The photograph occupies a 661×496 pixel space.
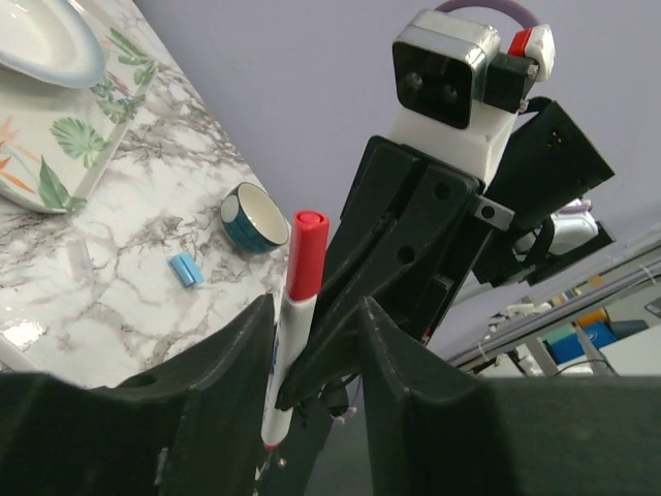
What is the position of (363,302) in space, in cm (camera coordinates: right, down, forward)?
(0.9, 1.6, 12.9)

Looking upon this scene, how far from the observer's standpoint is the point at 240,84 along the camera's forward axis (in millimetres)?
834

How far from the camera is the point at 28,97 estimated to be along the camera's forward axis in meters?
0.432

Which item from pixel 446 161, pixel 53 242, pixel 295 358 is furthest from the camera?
pixel 53 242

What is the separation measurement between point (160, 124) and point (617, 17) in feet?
2.592

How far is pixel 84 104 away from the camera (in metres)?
0.501

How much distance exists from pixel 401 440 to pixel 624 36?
35.74 inches

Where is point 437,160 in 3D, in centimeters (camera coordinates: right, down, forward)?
(5.0, -4.4, 19.3)

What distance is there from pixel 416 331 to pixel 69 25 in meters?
0.573

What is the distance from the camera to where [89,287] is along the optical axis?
385 millimetres

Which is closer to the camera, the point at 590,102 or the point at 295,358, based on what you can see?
the point at 295,358

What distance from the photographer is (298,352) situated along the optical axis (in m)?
0.161

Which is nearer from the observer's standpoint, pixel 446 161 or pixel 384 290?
pixel 384 290

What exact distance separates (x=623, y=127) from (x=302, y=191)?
0.628 m

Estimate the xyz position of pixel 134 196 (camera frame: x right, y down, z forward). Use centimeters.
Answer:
(-24.7, -7.0, 50.0)

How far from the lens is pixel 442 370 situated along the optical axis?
0.079 meters

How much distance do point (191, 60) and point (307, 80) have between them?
0.843ft

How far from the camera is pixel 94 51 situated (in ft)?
1.663

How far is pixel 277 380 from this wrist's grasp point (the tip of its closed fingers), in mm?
38

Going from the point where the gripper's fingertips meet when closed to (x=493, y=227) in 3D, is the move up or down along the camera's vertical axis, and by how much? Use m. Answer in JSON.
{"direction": "up", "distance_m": 0.031}

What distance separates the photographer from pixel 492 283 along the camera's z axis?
318 mm

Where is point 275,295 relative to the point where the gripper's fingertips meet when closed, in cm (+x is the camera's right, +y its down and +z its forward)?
(-8.7, 4.9, 50.5)

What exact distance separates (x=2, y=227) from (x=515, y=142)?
412 millimetres

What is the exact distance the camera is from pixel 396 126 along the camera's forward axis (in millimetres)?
210

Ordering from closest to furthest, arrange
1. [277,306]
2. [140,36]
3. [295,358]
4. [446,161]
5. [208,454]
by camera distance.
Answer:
1. [208,454]
2. [295,358]
3. [446,161]
4. [277,306]
5. [140,36]

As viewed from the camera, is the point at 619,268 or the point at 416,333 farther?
the point at 619,268

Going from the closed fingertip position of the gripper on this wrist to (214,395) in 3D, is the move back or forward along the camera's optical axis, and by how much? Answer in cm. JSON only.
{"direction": "back", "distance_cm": 7.9}
